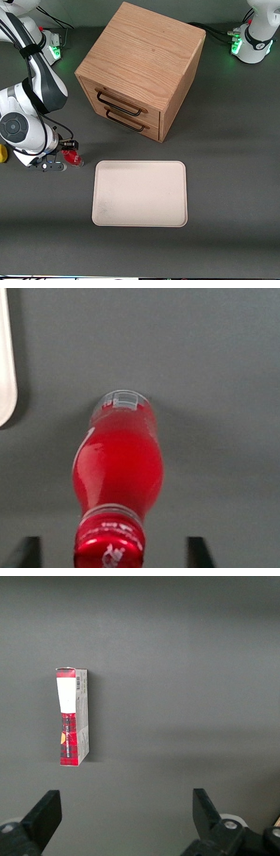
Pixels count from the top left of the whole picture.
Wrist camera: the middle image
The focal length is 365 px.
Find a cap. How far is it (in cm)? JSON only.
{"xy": [109, 556], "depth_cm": 13.4}
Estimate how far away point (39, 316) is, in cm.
27.9
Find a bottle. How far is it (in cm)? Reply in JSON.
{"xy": [116, 470], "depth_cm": 17.8}
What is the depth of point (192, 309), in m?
0.28
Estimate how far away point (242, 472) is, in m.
0.32
